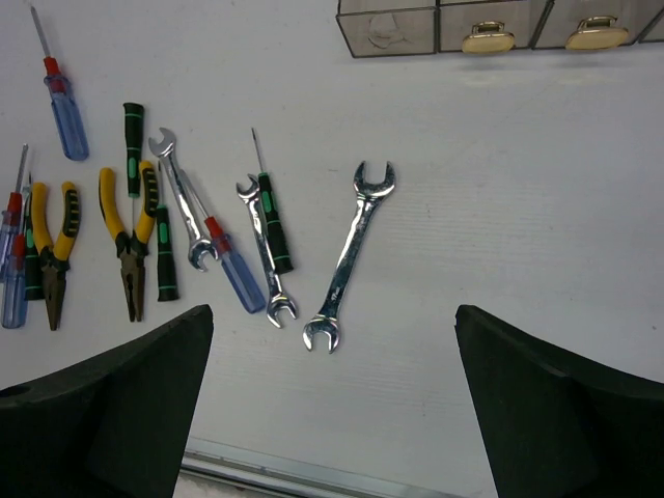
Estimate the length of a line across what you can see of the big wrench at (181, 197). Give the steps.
Physical size ≈ 13.0 cm
Opposite edges: (161, 141), (203, 257)
Size in pixels = √((203 - 161)² + (257 - 141)²) = 123 px
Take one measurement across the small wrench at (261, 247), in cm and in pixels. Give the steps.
Physical size ≈ 11.9 cm
Opposite edges: (244, 190), (280, 308)
Size in pixels = √((280 - 244)² + (308 - 190)²) = 123 px
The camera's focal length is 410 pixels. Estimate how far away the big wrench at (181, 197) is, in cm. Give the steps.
Distance from the camera = focal length · physical size / size in pixels = 410 · 13.0 / 123 = 43.3 cm
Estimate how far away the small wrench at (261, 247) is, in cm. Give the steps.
Distance from the camera = focal length · physical size / size in pixels = 410 · 11.9 / 123 = 39.7 cm
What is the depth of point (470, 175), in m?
0.351
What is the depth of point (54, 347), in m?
0.439
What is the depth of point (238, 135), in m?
0.404
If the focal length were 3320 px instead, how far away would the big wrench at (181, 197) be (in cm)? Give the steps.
Distance from the camera = focal length · physical size / size in pixels = 3320 · 13.0 / 123 = 350.9 cm
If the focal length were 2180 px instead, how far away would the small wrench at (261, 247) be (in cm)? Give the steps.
Distance from the camera = focal length · physical size / size in pixels = 2180 · 11.9 / 123 = 210.9 cm
